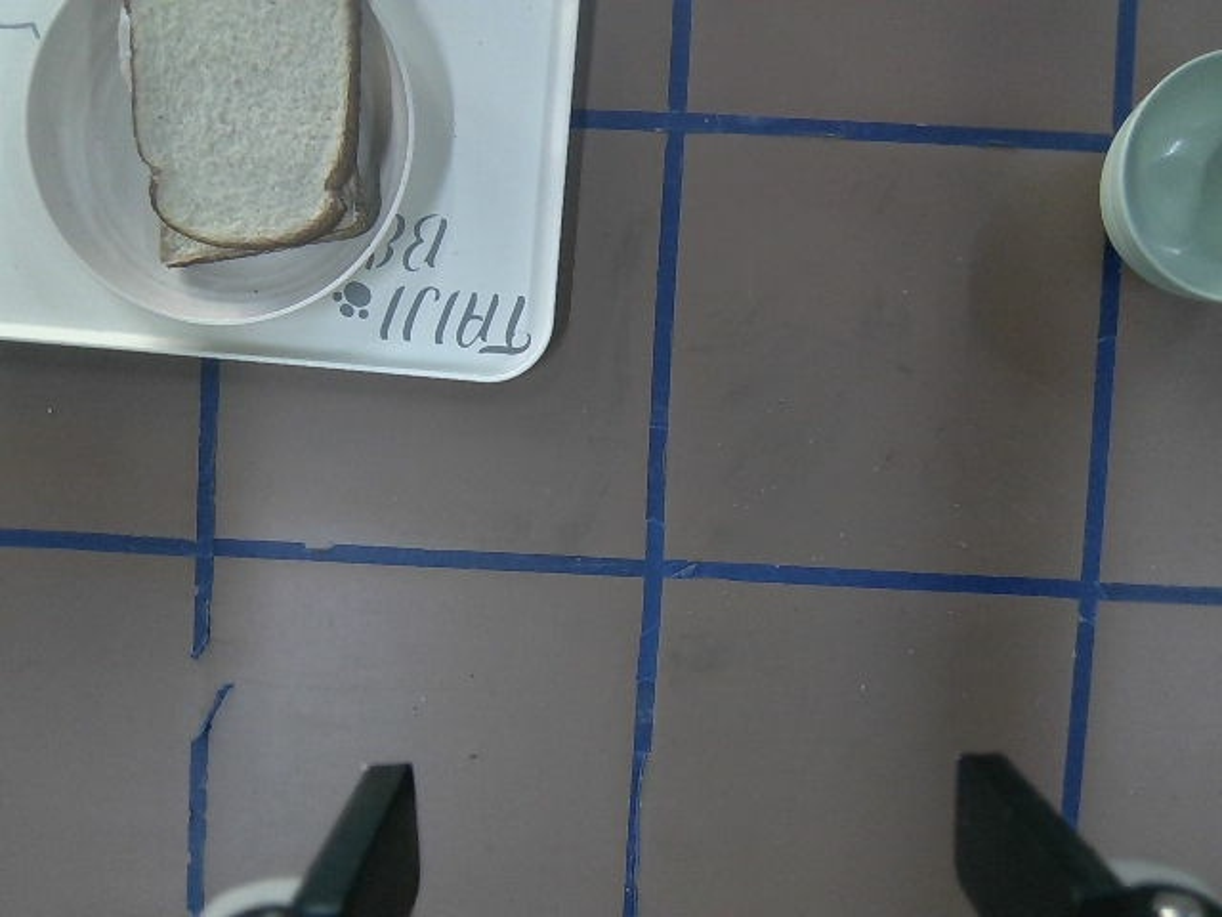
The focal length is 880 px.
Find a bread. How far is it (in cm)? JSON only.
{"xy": [243, 85], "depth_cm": 41.9}
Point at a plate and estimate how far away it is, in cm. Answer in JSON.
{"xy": [90, 176], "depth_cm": 47.1}
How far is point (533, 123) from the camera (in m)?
0.472
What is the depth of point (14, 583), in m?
0.484
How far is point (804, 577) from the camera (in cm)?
48.5
